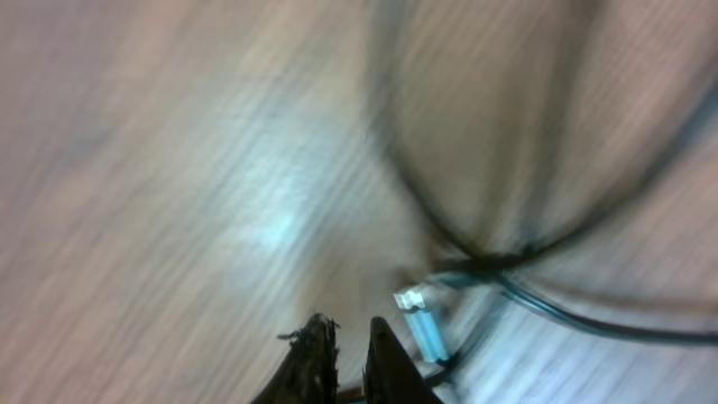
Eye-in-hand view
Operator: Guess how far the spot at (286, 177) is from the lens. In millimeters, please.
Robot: The depth is 131 mm.
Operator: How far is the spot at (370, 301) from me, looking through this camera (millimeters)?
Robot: 134 mm or so.
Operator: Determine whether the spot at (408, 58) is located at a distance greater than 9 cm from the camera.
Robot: yes
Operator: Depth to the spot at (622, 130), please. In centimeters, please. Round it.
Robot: Maybe 12 cm.
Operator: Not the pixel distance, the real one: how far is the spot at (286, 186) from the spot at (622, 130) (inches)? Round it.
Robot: It's about 5 in.
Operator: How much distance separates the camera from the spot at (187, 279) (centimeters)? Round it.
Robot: Approximately 14 cm.
